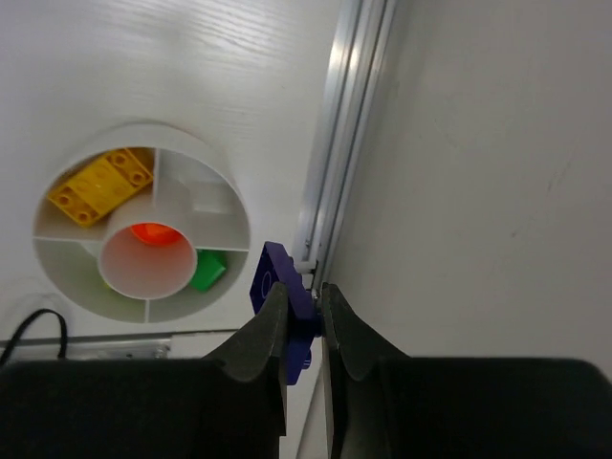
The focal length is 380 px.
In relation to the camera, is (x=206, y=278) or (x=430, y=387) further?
(x=206, y=278)

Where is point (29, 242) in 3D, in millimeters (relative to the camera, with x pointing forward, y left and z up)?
(335, 255, -7)

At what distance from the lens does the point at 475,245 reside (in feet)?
0.876

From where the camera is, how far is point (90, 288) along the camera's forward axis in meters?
0.298

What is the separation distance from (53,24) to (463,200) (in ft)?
1.073

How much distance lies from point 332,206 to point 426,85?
17.5 cm

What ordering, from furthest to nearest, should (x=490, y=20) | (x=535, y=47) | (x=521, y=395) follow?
(x=490, y=20)
(x=535, y=47)
(x=521, y=395)

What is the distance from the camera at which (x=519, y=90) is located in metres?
0.234

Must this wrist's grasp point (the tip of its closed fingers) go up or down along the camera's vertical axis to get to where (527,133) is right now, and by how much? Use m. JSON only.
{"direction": "up", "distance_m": 0.083}

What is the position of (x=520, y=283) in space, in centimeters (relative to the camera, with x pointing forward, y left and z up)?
(23.2, -12.9, -3.1)

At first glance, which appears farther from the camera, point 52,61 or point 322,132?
point 322,132

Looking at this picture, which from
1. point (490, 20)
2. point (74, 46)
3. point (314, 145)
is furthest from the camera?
point (314, 145)

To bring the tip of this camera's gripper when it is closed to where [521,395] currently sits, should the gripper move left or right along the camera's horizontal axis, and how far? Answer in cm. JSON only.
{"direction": "right", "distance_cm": 2.1}

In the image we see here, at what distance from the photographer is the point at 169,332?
0.426 m

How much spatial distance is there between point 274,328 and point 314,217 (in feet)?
1.151

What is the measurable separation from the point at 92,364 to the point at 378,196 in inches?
14.77

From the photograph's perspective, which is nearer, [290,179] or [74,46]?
[74,46]

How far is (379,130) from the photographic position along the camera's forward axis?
0.390 m

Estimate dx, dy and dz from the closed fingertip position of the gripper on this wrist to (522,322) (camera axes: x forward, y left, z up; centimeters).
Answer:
(8.1, -13.2, -3.3)

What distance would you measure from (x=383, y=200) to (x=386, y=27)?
0.163m

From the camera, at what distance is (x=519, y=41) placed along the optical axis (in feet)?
0.766

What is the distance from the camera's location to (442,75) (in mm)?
300

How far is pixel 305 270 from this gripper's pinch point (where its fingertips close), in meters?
0.320

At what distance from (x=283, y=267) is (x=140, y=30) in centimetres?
24.7

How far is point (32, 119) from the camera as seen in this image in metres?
0.294

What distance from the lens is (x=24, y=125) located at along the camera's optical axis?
0.965 feet

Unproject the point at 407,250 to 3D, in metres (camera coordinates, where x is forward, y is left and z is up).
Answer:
(0.345, -0.087, -0.014)
